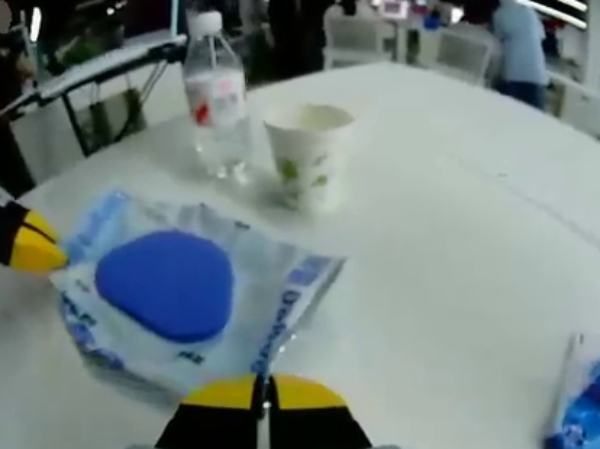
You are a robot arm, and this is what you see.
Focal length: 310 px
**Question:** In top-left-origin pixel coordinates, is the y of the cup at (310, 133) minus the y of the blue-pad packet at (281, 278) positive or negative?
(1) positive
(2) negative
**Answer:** 2

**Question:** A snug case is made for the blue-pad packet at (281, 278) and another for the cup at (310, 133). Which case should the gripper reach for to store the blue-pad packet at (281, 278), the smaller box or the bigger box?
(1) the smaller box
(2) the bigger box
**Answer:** 2

